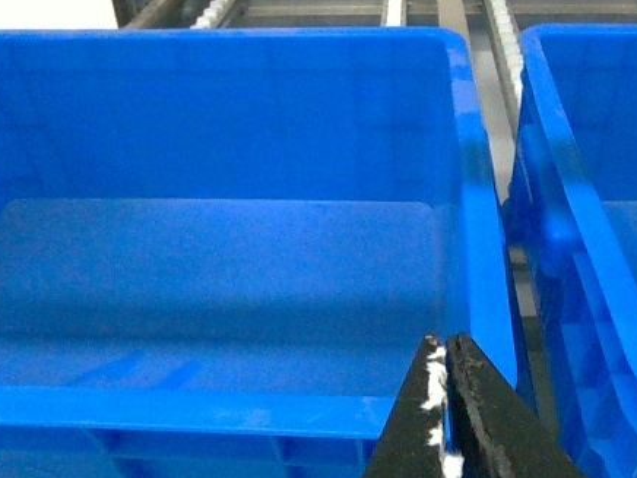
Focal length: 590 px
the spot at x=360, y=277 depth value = 45.9 cm
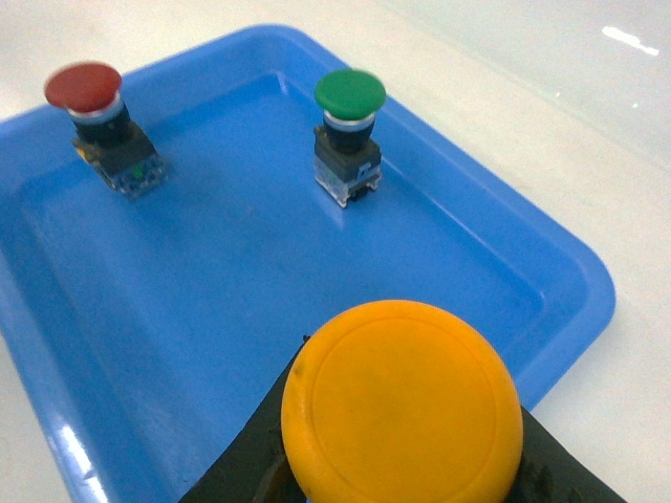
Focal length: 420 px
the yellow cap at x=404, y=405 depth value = 6.6 cm
